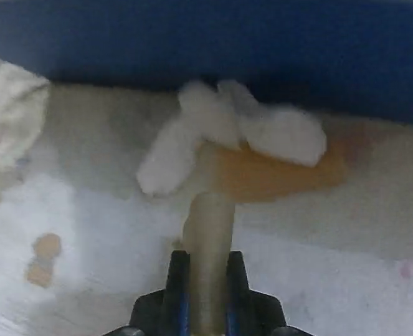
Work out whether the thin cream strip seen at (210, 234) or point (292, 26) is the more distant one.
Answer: I'd go with the thin cream strip seen at (210, 234).
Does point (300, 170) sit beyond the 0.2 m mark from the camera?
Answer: no
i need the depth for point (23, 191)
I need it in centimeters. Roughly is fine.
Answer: Around 19 cm.
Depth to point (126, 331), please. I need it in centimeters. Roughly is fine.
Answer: Approximately 8 cm.
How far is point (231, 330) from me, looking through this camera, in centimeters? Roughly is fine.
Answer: 9 cm from the camera.
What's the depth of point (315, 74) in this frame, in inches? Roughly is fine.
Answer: That's 5 in.
